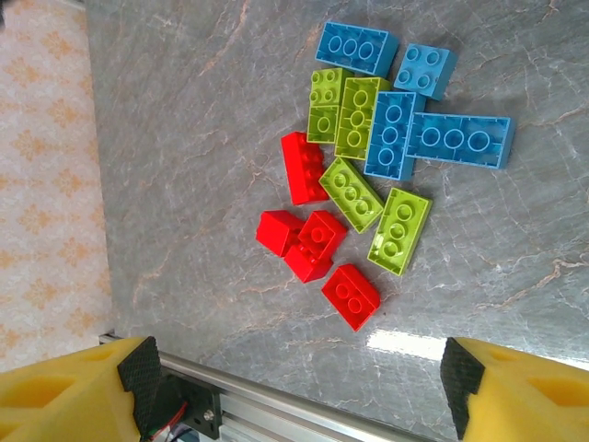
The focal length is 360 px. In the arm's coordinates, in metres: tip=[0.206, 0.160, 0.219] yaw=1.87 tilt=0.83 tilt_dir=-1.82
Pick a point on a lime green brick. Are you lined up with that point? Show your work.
Lime green brick: pixel (344, 184)
Going straight down, the gripper lands at: (504, 257)
Offset right in the picture ≈ -0.122 m
Offset up in the picture ≈ 0.051 m
Picture right, in the arm's axes = (cos(yaw), sin(yaw)) = (cos(1.87), sin(1.87)) = (-0.295, 0.956)
Picture up, in the arm's axes = (-sin(yaw), cos(yaw)) = (-0.956, -0.295)
Move = offset right × picture right + offset up × picture up = -0.122 × (-0.295, 0.956) + 0.051 × (-0.956, -0.295) = (-0.013, -0.132) m
Target = tip + move = (0.206, 0.160) + (-0.013, -0.132) = (0.193, 0.028) m
Length of the move = √((-0.013)² + (-0.132)²) = 0.133 m
Lined up (within 0.02 m)? 0.133 ≥ 0.02, so no
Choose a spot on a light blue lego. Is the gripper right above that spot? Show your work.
Light blue lego: pixel (428, 66)
Going straight down, the gripper lands at: (504, 257)
Offset right in the picture ≈ -0.047 m
Offset up in the picture ≈ 0.132 m
Picture right, in the arm's axes = (cos(yaw), sin(yaw)) = (cos(1.87), sin(1.87)) = (-0.295, 0.956)
Picture up, in the arm's axes = (-sin(yaw), cos(yaw)) = (-0.956, -0.295)
Move = offset right × picture right + offset up × picture up = -0.047 × (-0.295, 0.956) + 0.132 × (-0.956, -0.295) = (-0.112, -0.084) m
Target = tip + move = (0.206, 0.160) + (-0.112, -0.084) = (0.094, 0.076) m
Length of the move = √((-0.112)² + (-0.084)²) = 0.140 m
Lined up (within 0.02 m)? 0.140 ≥ 0.02, so no
